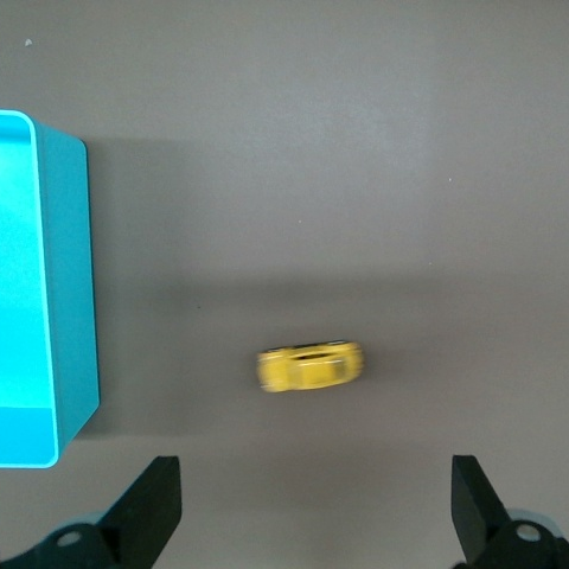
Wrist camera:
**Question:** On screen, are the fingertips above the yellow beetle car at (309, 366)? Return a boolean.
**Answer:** False

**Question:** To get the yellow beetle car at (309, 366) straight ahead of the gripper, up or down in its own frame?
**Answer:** Down

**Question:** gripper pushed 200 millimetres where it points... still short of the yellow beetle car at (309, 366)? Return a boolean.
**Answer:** True

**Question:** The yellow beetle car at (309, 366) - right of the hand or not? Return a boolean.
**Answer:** False

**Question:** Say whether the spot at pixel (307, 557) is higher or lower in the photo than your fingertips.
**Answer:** Lower

